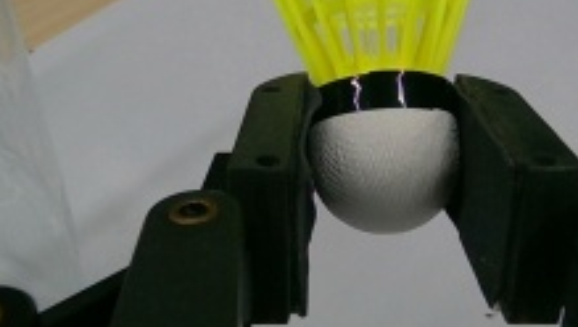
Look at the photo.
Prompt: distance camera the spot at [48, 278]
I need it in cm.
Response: 25.4 cm, roughly.

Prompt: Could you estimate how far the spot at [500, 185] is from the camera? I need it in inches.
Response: The camera is 3.0 in from the spot at [500, 185].

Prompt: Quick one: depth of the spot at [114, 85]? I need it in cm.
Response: Approximately 31.6 cm.

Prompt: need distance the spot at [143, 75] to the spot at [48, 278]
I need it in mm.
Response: Best guess: 118 mm.

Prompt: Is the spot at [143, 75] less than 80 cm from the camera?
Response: Yes.

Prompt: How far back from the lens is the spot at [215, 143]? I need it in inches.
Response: 11.3 in or so.

